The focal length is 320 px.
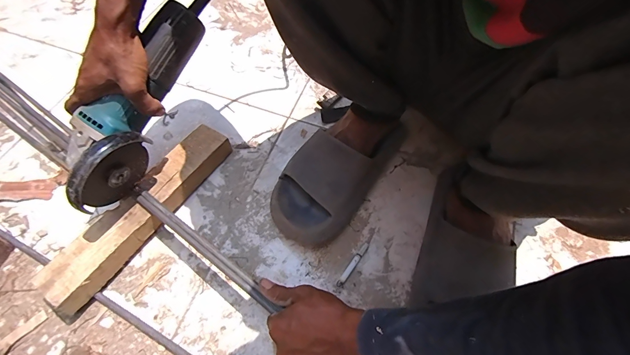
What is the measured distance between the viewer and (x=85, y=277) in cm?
38.7

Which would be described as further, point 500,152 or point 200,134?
point 200,134

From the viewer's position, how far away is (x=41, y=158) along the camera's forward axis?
20.61 inches

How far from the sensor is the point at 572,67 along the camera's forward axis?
165 millimetres

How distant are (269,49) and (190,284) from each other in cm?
48.2

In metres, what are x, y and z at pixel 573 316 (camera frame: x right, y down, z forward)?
(0.158, 0.085, 0.197)

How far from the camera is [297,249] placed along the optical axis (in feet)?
1.51

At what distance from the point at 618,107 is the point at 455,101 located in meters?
0.23

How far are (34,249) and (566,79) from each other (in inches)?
24.02

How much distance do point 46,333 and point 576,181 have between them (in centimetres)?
56.0

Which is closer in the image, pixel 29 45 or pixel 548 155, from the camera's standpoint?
pixel 548 155

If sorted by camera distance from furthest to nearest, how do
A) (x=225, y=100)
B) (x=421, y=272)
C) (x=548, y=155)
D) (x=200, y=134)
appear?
1. (x=225, y=100)
2. (x=200, y=134)
3. (x=421, y=272)
4. (x=548, y=155)

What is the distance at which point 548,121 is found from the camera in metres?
0.19

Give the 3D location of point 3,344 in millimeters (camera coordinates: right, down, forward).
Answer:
(-374, 200, 386)

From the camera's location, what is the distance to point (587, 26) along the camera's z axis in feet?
0.50

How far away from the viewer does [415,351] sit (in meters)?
0.25

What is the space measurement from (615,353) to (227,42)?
0.72 metres

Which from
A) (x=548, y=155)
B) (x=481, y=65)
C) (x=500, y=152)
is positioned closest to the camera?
(x=548, y=155)

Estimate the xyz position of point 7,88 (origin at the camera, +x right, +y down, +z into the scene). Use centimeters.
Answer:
(-53.3, -15.4, 55.7)

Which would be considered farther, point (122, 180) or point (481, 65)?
point (122, 180)

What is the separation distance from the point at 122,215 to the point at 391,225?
377 mm

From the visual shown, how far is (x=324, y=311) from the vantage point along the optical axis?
319 mm

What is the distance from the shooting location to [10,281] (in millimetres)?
426
